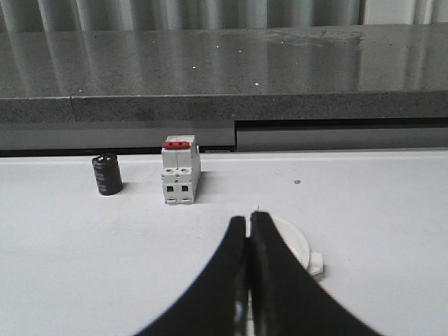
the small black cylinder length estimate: 2.1 inches.
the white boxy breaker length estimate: 3.3 inches.
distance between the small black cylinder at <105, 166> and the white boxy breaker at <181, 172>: 4.0 inches.
